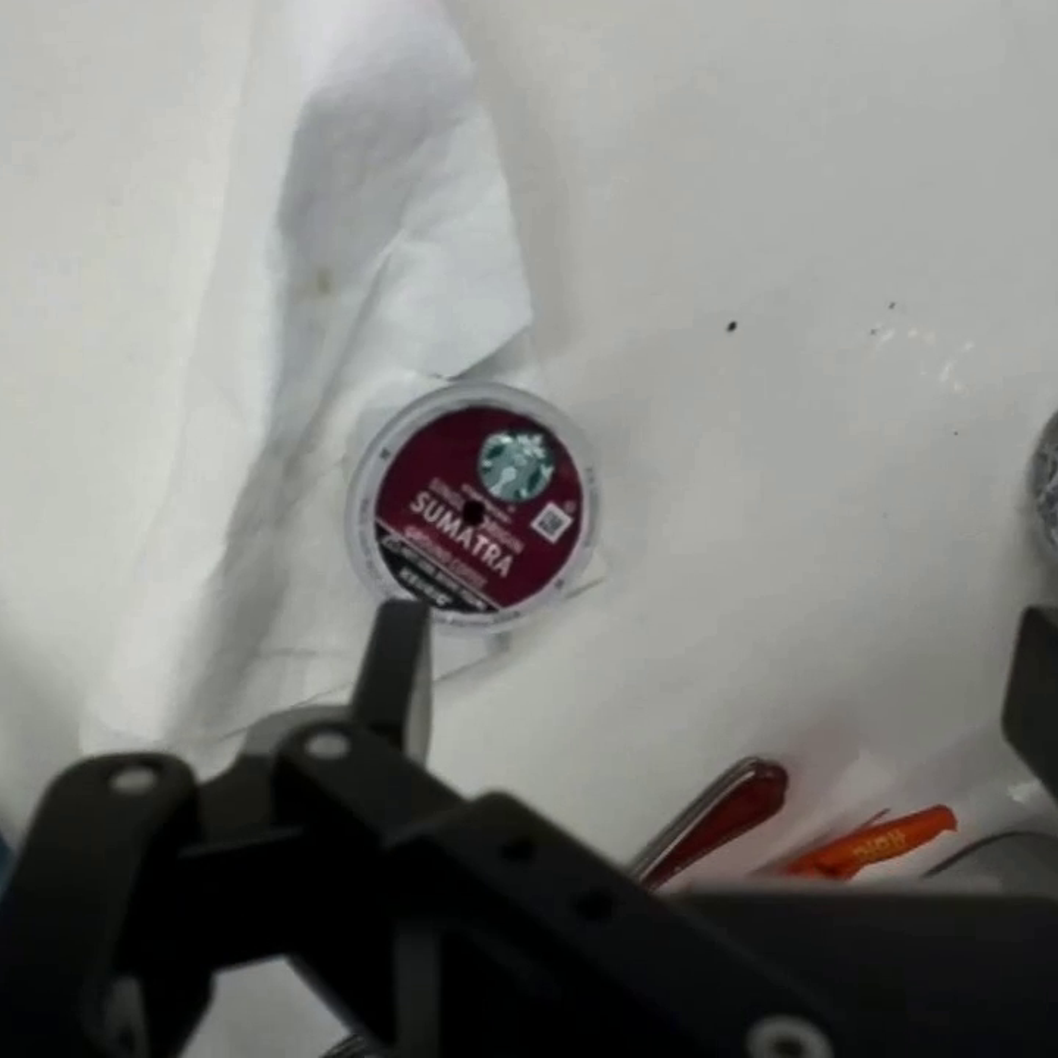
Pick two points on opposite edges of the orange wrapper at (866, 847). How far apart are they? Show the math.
Actual span: about 4.0 cm
Opposite edges: (803, 875), (950, 811)
Apparent span = sqrt((950 - 803)^2 + (875 - 811)^2) = 160 px
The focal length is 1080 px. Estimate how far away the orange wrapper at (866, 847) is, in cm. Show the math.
Depth = focal length * actual span / apparent span = 1080 * 4.0 / 160 = 27.0 cm
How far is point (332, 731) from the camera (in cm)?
11.7
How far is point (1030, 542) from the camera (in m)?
0.292
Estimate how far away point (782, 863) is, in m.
0.299
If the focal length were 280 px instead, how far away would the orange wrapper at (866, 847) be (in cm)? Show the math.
Depth = focal length * actual span / apparent span = 280 * 4.0 / 160 = 7.0 cm
